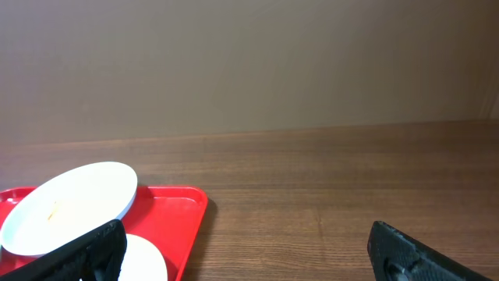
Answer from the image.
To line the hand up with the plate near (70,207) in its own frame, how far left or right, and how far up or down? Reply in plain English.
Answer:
It's 28cm left and 19cm down.
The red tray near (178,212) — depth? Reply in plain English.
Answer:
Close to 38cm.
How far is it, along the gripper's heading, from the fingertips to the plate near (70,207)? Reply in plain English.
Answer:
25cm ahead.
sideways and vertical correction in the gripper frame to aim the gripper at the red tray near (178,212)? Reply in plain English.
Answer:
You'd move 10cm left and 19cm down.
